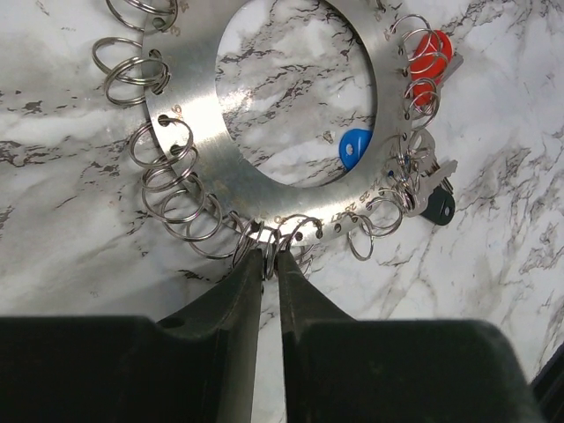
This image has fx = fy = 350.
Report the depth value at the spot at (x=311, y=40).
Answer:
6.3 in
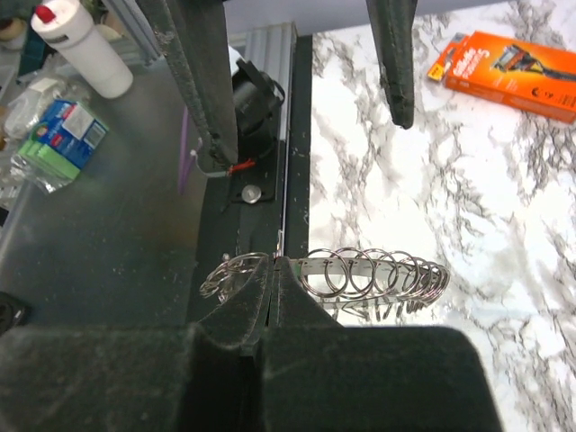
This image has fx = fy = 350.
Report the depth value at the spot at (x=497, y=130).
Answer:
19.2 in
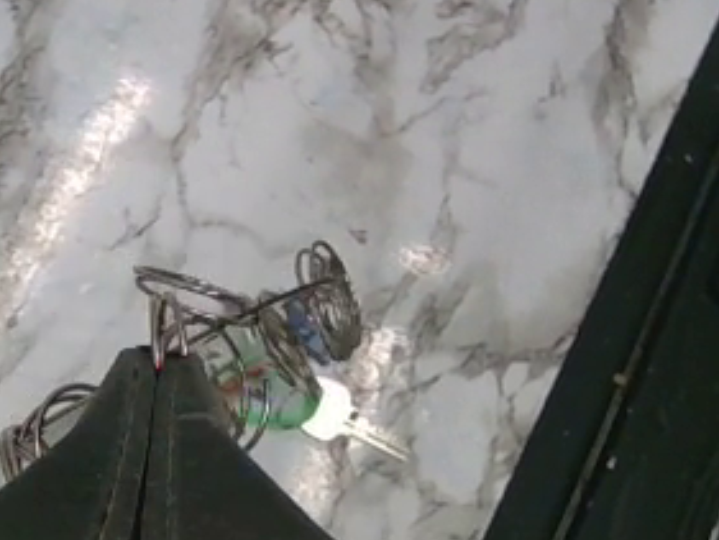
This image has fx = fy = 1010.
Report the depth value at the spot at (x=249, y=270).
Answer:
16.9 in
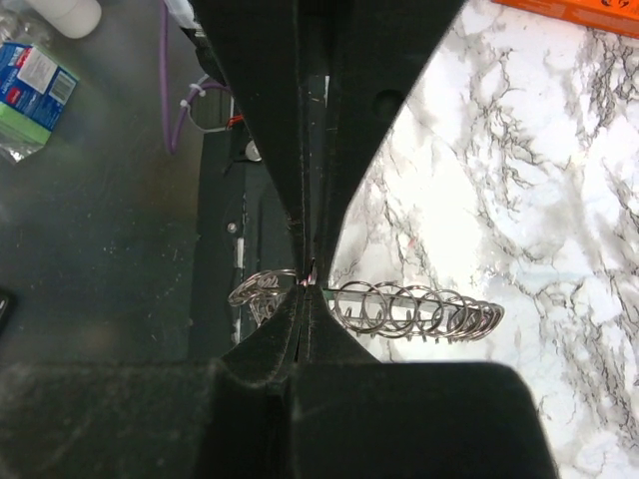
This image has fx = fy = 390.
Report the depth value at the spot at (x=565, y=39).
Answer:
17.2 in
